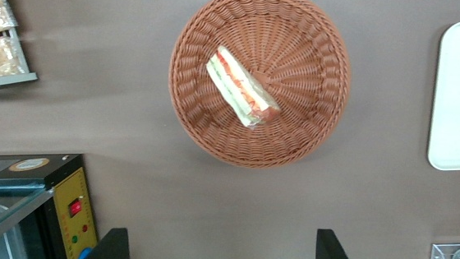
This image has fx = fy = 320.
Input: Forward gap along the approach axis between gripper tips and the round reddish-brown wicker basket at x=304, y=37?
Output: 39.7 cm
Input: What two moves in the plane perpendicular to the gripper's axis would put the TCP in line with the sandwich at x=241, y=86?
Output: Right by 0.2 cm / up by 6.6 cm
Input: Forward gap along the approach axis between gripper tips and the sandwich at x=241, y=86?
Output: 33.9 cm
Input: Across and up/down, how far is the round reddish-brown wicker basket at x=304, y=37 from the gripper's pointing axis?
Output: Right by 10.7 cm / up by 14.6 cm
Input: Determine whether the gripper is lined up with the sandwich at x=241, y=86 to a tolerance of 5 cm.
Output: No
